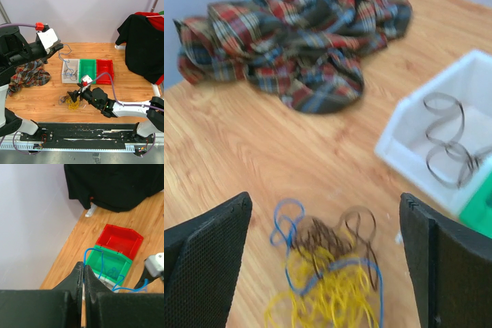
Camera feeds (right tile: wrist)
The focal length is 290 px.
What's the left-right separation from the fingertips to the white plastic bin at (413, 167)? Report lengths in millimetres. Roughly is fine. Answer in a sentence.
The horizontal offset in the image from the tool tip to the white plastic bin at (413, 167) is 88 mm to the right.
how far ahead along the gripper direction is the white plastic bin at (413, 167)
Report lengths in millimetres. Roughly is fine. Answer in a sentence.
The approach-axis offset between the TCP and the white plastic bin at (413, 167) is 123 mm.
